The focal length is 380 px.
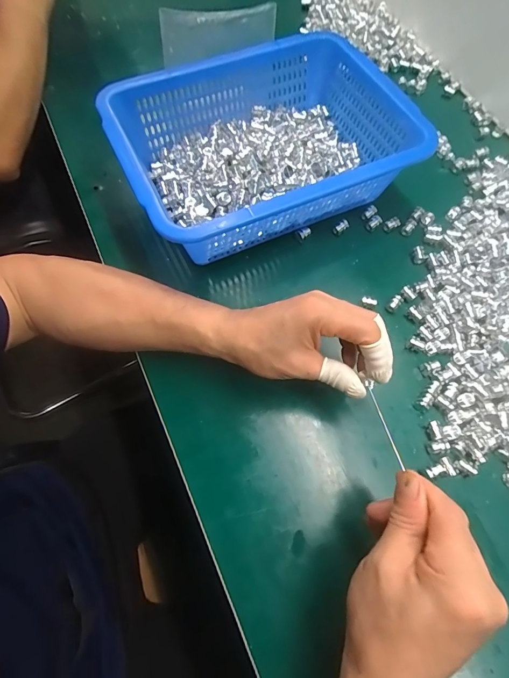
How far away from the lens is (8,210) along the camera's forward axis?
23.65 inches

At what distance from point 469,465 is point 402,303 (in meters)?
0.167

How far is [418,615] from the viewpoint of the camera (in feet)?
0.669

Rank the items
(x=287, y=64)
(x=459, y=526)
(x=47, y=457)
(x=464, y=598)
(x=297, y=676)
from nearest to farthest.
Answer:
1. (x=464, y=598)
2. (x=459, y=526)
3. (x=297, y=676)
4. (x=287, y=64)
5. (x=47, y=457)

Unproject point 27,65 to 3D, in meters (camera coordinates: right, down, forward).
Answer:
(-0.276, -0.333, 0.459)

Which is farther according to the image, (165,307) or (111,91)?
(111,91)

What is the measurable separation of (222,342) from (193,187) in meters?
0.203

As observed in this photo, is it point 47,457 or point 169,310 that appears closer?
point 169,310

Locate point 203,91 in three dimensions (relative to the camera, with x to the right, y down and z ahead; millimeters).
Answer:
(-60, -288, 438)

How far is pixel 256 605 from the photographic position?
290mm

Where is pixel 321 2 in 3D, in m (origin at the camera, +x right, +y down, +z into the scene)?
(0.113, -0.570, 0.639)

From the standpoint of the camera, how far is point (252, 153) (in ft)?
1.351

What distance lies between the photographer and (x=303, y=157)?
1.462 feet

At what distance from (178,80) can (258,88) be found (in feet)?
0.350

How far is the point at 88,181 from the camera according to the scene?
0.461 metres

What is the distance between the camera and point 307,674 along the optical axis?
27.2 cm

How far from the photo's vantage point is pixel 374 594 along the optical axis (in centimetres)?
22.3

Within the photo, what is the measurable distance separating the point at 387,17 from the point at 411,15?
0.044m

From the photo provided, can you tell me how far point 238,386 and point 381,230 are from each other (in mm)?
254

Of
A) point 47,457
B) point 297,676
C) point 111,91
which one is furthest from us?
point 47,457

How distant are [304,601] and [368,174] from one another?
1.225 ft

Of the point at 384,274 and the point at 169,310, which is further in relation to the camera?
the point at 384,274

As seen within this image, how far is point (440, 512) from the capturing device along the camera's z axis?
0.229 meters
